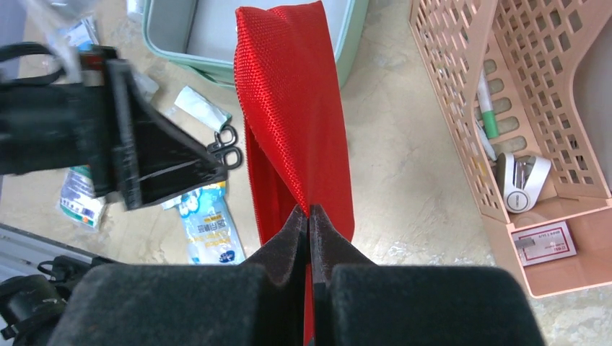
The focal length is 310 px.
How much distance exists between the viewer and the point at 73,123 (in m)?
0.193

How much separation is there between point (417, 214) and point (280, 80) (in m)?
0.318

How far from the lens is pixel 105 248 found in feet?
1.644

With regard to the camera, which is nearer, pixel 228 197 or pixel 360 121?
pixel 360 121

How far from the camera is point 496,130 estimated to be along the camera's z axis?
1.143 ft

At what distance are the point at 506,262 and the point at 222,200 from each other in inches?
13.79

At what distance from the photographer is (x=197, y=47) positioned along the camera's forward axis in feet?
1.478

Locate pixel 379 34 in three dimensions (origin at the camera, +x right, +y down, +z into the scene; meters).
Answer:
(0.085, -0.181, 0.393)

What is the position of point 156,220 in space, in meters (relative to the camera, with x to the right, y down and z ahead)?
(-0.236, 0.064, 0.476)

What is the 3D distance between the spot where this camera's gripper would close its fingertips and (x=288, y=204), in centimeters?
1.5

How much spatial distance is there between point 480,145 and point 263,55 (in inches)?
9.80

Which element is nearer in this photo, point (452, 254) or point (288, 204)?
point (288, 204)

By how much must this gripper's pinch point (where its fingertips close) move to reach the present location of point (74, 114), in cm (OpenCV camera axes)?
(-14.5, -5.5, 4.1)

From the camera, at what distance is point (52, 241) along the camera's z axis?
528 mm

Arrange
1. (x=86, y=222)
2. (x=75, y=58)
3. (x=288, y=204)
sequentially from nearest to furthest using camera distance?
(x=288, y=204) < (x=75, y=58) < (x=86, y=222)

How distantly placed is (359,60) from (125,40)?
1.210 ft

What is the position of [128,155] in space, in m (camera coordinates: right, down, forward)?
(-0.122, -0.015, 0.207)

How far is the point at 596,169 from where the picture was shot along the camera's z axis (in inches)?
10.38

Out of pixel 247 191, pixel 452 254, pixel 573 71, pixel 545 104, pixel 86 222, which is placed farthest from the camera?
pixel 86 222

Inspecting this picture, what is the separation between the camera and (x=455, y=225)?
374 millimetres

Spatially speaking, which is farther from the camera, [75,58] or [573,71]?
[573,71]

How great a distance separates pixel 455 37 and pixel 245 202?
31.7 centimetres

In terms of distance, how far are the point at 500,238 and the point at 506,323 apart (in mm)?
335

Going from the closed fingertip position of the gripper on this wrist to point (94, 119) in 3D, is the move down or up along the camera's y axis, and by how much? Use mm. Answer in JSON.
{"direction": "up", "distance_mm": 51}

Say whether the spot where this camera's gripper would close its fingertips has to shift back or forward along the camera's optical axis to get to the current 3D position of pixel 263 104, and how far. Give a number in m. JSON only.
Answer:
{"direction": "back", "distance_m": 0.042}

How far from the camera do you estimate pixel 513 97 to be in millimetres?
352

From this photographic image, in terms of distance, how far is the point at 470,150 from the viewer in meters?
0.321
